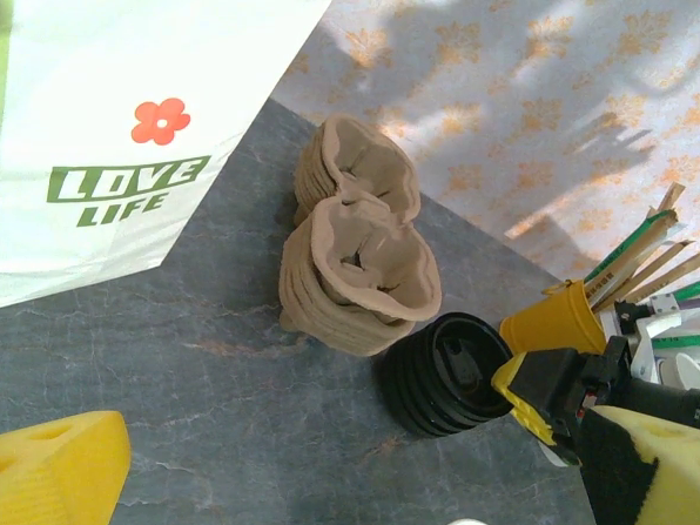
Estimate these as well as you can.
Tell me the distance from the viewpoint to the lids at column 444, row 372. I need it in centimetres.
36.7 cm, roughly.

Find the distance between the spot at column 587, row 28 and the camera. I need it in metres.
It's roughly 0.477 m from the lens.

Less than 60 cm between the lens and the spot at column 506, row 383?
yep

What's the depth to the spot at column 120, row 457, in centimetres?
9.2 cm or so.

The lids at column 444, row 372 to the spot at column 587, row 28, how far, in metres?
The distance is about 0.388 m.

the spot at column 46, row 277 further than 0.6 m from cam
nope

